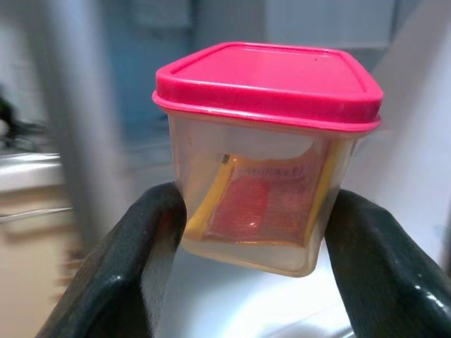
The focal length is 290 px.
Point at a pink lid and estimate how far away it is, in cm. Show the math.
Location: (303, 87)
Endpoints: (156, 73), (382, 94)
Span in pixels = √((382 - 156)² + (94 - 73)²) = 227 px
Actual span ≈ 5.7 cm
Depth = focal length × actual span / span in pixels = 290 × 5.7 / 227 = 7.3 cm
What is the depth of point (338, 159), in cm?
7.5
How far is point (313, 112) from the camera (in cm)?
6.7
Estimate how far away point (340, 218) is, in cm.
8.9
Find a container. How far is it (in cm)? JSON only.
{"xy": [268, 119], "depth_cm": 6.9}
